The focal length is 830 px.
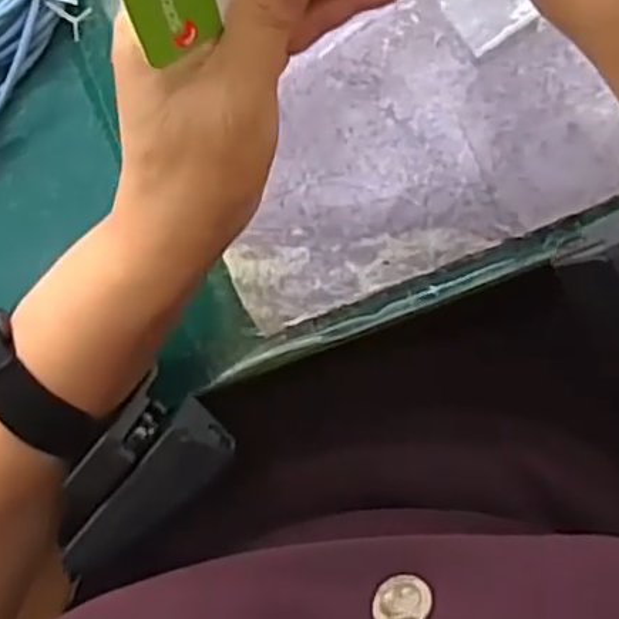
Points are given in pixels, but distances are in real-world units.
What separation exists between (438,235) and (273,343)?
0.089 metres

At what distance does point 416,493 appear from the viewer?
0.396m

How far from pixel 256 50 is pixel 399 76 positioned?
0.135 meters

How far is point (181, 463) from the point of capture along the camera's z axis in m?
0.316

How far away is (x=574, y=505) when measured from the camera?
390mm

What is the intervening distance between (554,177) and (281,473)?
0.181m

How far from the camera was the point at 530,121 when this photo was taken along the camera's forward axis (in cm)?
36.5

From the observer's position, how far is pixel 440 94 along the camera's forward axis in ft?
1.207

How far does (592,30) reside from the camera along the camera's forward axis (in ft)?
0.761

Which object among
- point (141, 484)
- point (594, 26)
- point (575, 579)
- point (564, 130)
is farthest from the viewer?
point (564, 130)

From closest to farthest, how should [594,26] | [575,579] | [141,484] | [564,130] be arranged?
[594,26]
[575,579]
[141,484]
[564,130]

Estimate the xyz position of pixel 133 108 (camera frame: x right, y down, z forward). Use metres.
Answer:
(-0.056, -0.065, 0.261)

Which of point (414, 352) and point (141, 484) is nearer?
point (141, 484)

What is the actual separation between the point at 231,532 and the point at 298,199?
5.88 inches

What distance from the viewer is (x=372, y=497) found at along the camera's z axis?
15.59 inches

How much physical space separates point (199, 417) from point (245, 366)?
0.056 meters

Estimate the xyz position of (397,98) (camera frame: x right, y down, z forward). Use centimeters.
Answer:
(4.1, -9.7, 37.1)

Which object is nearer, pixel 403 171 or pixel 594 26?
pixel 594 26

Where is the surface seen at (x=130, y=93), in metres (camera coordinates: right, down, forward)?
(-0.057, -0.070, 0.260)

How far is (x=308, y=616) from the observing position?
25.0 centimetres

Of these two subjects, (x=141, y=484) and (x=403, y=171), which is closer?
(x=141, y=484)

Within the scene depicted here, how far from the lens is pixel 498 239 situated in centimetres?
36.9

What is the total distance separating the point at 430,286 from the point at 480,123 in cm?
7.7
